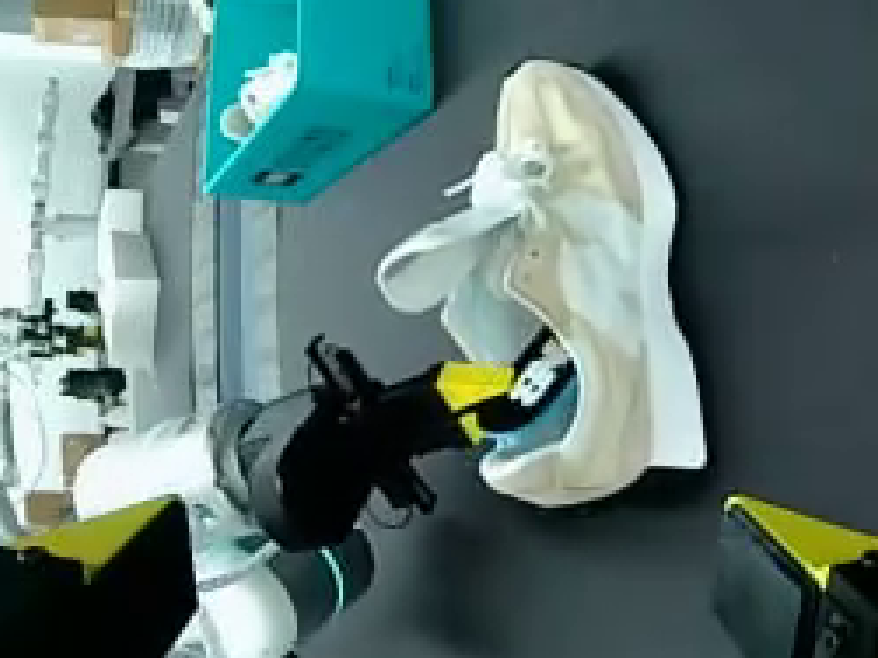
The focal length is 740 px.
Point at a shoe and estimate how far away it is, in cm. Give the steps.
Pixel: (561, 239)
Endpoints: (388, 304), (666, 268)
Span in pixels = sqrt((666 - 388)**2 + (304 - 268)**2) = 280 px
Real span ~ 16.4 cm
Depth = focal length * real span / span in pixels = 740 * 16.4 / 280 = 43.3 cm
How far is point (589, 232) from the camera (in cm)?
40.5
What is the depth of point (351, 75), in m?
0.64
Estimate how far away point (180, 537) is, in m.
0.10
